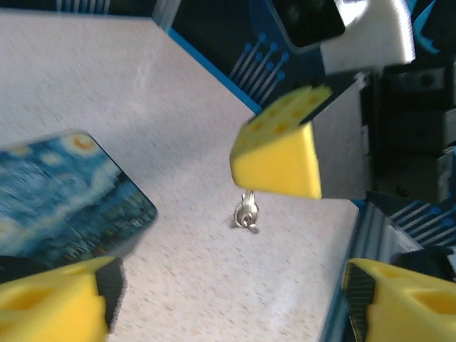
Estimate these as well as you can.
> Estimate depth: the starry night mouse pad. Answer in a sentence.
The range from the camera to the starry night mouse pad is 23.3 centimetres.
